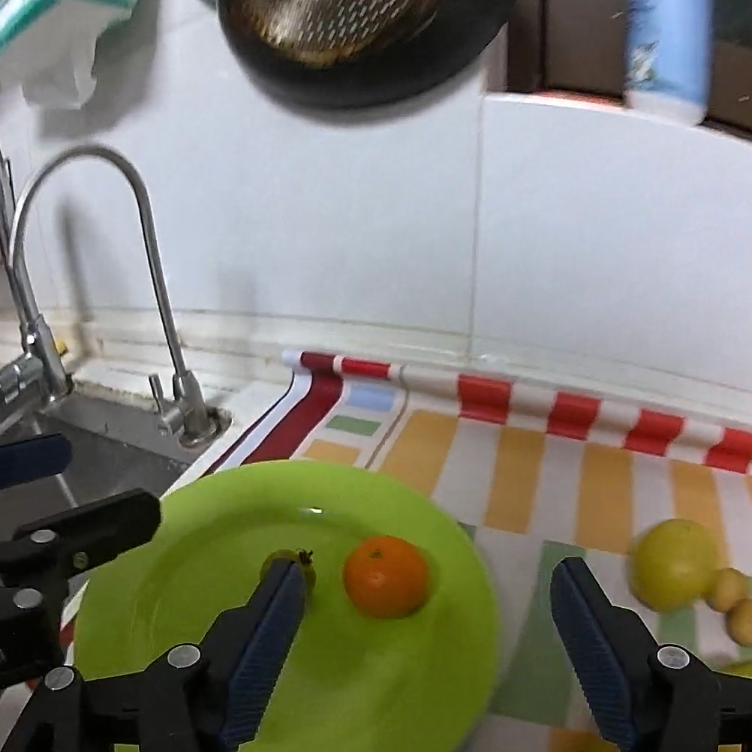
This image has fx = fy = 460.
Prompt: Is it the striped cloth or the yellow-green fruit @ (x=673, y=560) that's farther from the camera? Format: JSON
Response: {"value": "striped cloth"}

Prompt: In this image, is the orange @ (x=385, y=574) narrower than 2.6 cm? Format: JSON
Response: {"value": false}

